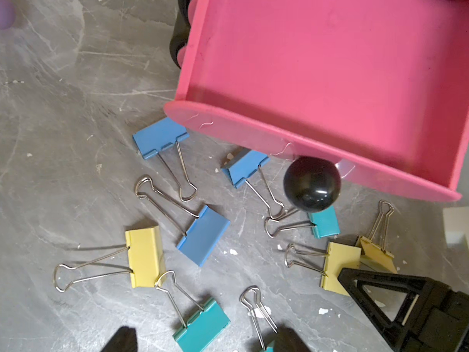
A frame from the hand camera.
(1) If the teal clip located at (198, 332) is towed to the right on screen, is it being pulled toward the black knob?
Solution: yes
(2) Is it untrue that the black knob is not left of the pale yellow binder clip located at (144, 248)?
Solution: no
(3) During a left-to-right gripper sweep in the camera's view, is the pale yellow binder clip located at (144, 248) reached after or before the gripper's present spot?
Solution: before
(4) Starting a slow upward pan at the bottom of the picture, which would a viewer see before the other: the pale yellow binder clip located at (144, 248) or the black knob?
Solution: the pale yellow binder clip
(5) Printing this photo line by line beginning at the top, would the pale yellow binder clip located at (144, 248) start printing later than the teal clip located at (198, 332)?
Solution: no
